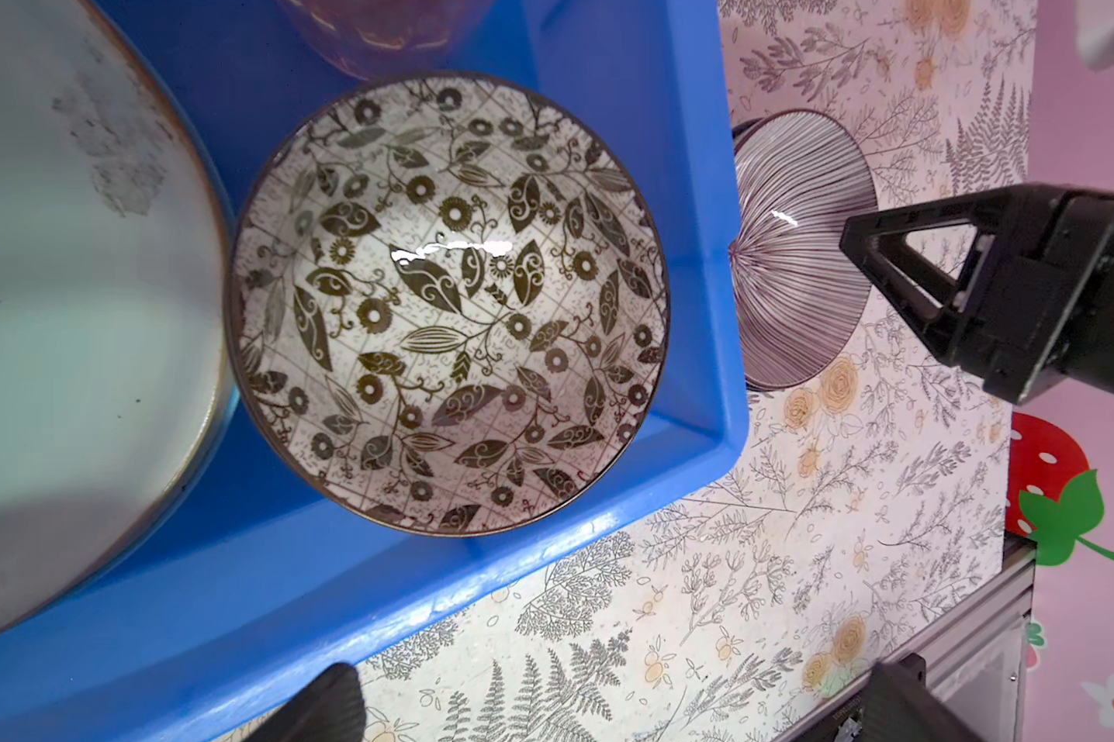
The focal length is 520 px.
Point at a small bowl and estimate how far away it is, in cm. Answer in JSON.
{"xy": [449, 305], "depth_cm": 18.7}
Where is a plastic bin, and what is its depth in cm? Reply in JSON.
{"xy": [268, 587], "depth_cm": 16.3}
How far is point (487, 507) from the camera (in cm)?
16.3
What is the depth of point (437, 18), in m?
0.141
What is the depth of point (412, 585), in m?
0.150
